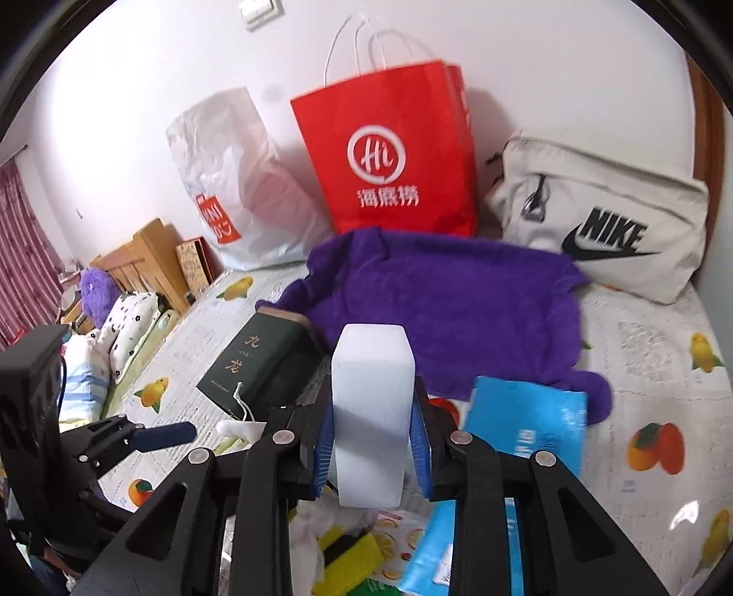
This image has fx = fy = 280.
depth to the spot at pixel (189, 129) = 0.288 m
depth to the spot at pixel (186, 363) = 0.363 m
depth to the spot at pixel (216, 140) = 0.315 m
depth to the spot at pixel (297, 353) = 0.268 m
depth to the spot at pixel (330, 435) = 0.096 m
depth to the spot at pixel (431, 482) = 0.065 m
